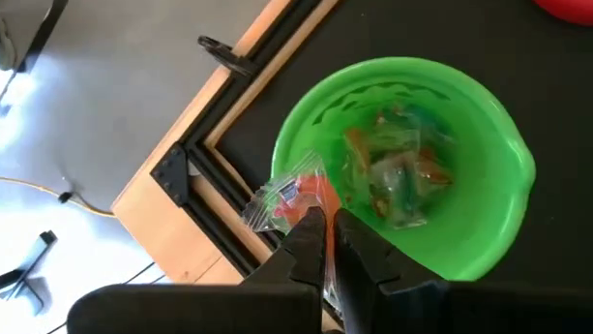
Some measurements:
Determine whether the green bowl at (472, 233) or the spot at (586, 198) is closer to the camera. green bowl at (472, 233)
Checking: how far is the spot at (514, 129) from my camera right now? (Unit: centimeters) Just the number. 18.4
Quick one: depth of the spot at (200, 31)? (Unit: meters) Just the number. 1.333
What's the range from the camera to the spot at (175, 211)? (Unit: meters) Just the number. 0.422
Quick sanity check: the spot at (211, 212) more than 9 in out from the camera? Yep
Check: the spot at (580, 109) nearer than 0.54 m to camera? Yep
